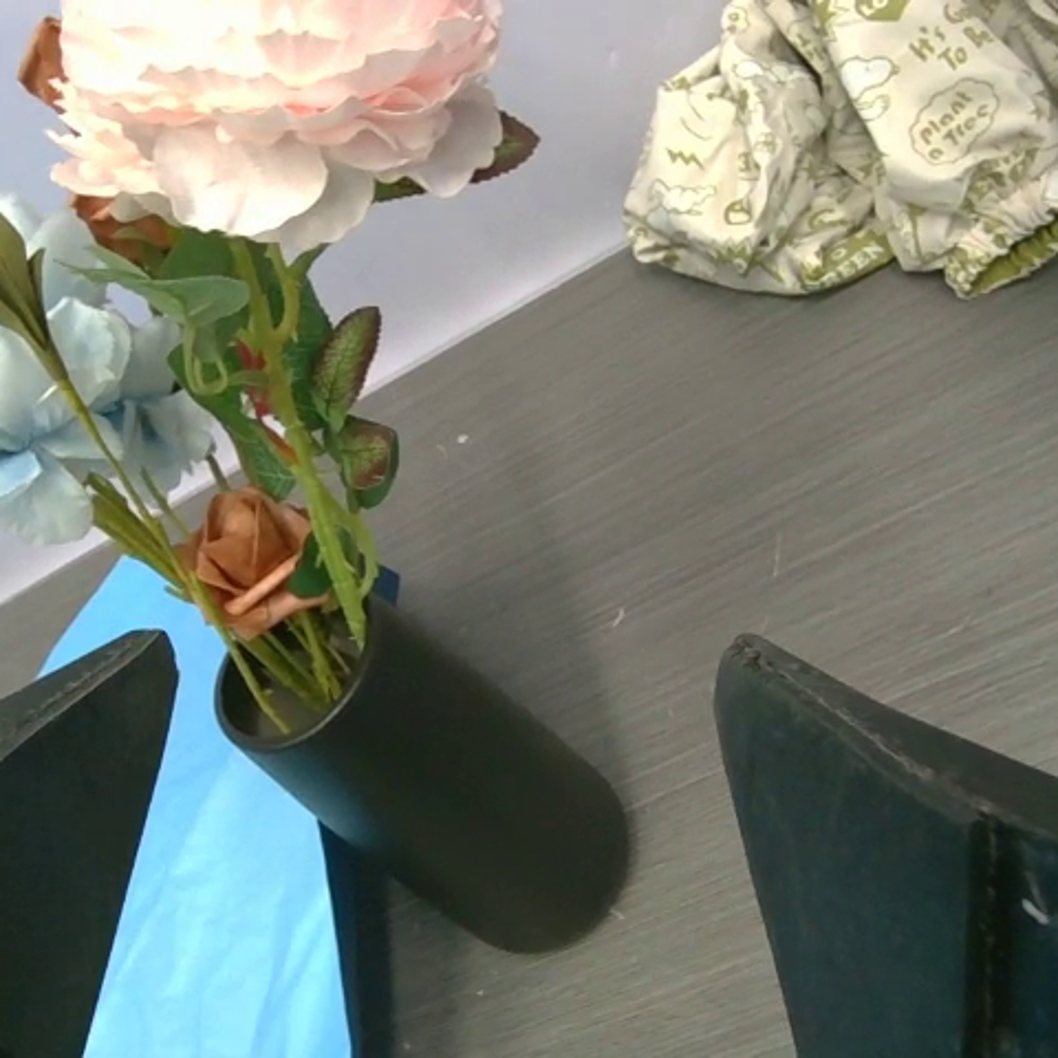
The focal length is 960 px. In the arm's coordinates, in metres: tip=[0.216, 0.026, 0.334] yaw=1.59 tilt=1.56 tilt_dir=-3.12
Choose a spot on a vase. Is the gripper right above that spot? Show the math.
Vase: at (430, 772)
Spot straight below the gripper: (858, 1046)
Offset right in the picture ≈ -0.100 m
Offset up in the picture ≈ 0.073 m
Picture right, in the arm's axes = (cos(yaw), sin(yaw)) = (cos(1.59), sin(1.59)) = (-0.019, 1.000)
Picture up, in the arm's axes = (-sin(yaw), cos(yaw)) = (-1.000, -0.019)
Move = offset right * picture right + offset up * picture up = -0.100 * (-0.019, 1.000) + 0.073 * (-1.000, -0.019) = (-0.071, -0.101) m
Target = tip + move = (0.216, 0.026) + (-0.071, -0.101) = (0.145, -0.075) m
Length of the move = sqrt((-0.071)^2 + (-0.101)^2) = 0.123 m
Lined up (within 0.02 m)? 0.123 >= 0.02, so no
